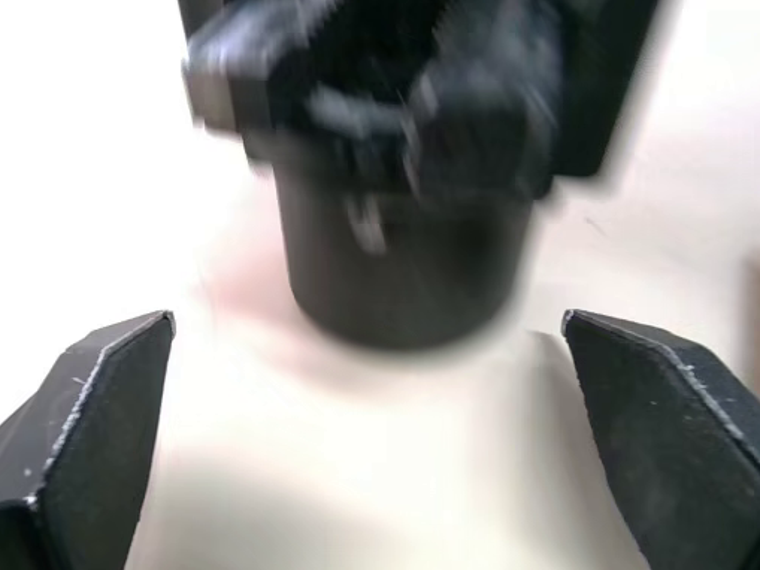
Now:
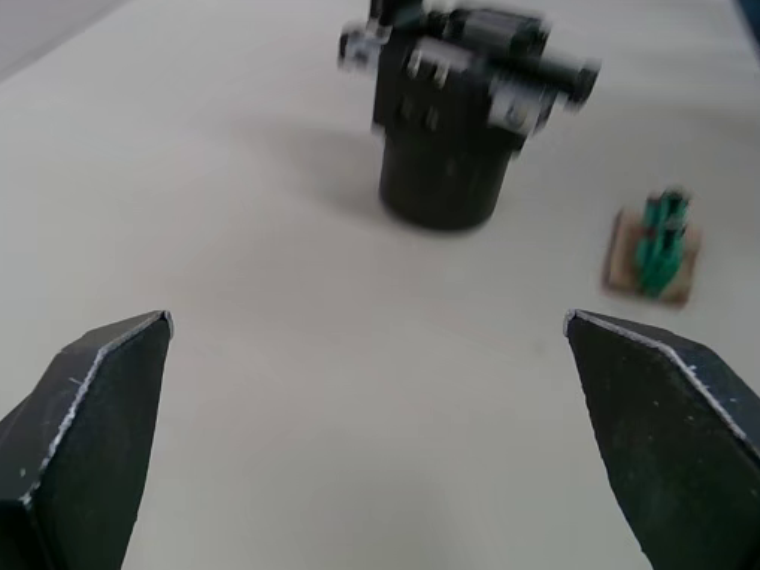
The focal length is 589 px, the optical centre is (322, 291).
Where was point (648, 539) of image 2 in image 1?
on the gripper
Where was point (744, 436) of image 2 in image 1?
on the gripper
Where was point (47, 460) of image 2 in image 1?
on the gripper
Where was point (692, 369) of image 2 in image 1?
on the gripper
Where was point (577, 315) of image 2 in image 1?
on the gripper
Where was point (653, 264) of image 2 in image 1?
out of view
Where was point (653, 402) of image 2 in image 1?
on the gripper
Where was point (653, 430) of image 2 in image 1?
on the gripper
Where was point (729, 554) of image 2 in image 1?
on the gripper
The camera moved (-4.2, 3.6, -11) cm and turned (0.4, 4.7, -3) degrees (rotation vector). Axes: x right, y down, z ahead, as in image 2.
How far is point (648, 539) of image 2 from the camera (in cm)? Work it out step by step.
Match in image 1: it moves with the camera, so can't triangulate
Depth by eye ~ 7.6 cm
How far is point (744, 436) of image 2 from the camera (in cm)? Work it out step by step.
Match in image 1: it moves with the camera, so can't triangulate
Depth by eye ~ 6.2 cm
